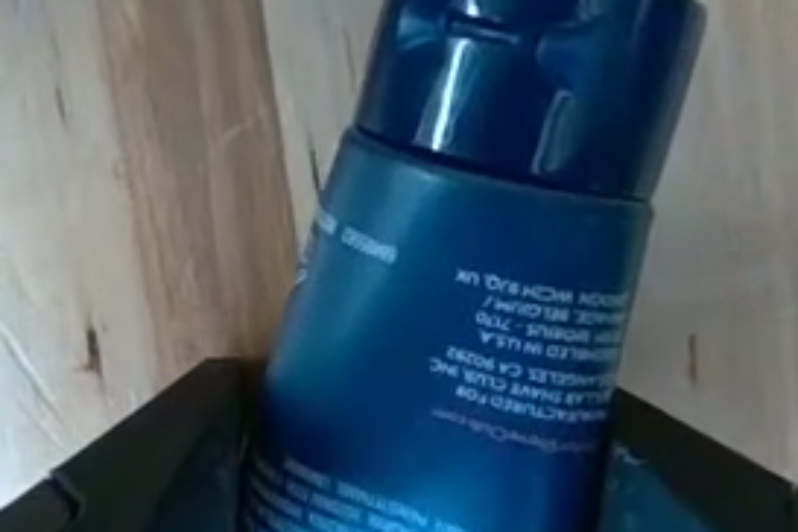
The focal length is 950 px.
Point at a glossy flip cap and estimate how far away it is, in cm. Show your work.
Position in the image: (527, 68)
Opposite edges: (382, 25), (678, 106)
Size in pixels = sqrt((678 - 382)^2 + (106 - 25)^2) = 307 px
Physical size: about 2.6 cm
Distance = focal length * physical size / size in pixels = 950 * 2.6 / 307 = 8.0 cm
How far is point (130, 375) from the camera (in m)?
0.103
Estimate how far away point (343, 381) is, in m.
0.085
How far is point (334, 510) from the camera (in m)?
0.085
